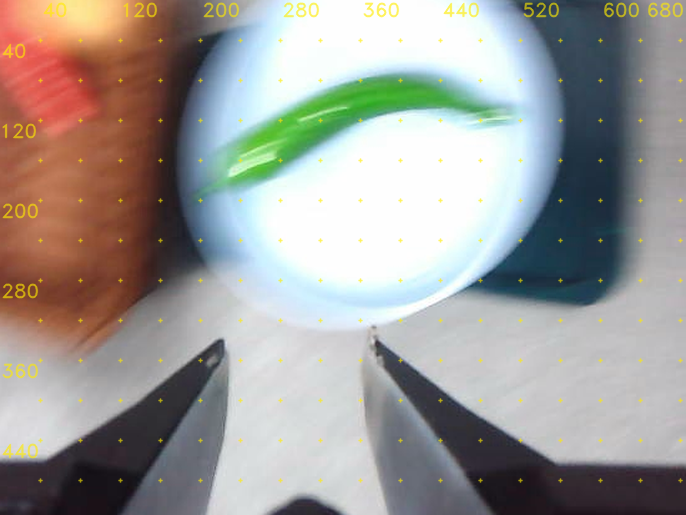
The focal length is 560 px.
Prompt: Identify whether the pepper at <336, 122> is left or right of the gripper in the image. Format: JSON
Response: {"value": "right"}

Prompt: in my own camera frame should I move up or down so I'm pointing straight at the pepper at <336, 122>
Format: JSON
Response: {"value": "up"}

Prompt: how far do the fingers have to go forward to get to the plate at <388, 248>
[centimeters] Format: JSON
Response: {"value_cm": 18.8}

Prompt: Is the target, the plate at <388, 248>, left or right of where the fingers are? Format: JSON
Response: {"value": "right"}

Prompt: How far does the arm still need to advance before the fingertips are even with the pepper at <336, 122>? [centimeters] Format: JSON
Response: {"value_cm": 21.3}

